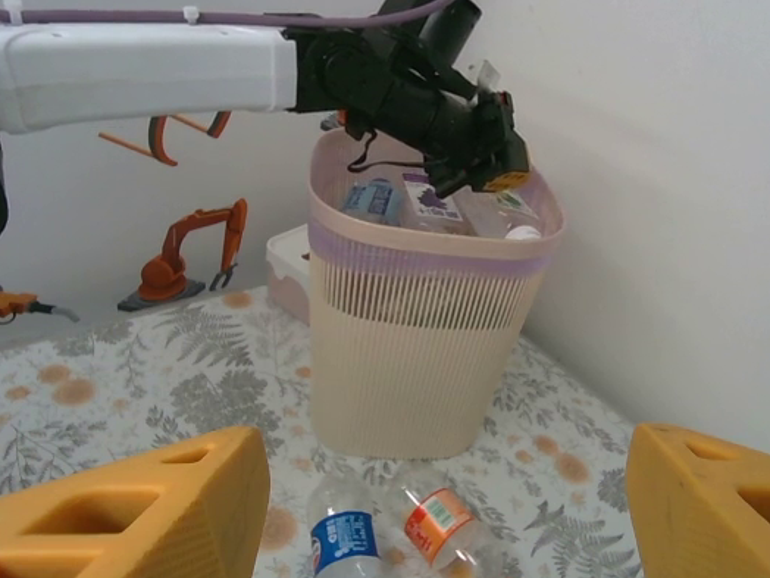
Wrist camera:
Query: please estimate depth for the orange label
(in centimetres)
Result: 52.6
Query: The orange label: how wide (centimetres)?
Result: 3.8
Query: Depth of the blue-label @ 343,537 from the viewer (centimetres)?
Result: 49.1
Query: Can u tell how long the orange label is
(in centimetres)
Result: 5.6
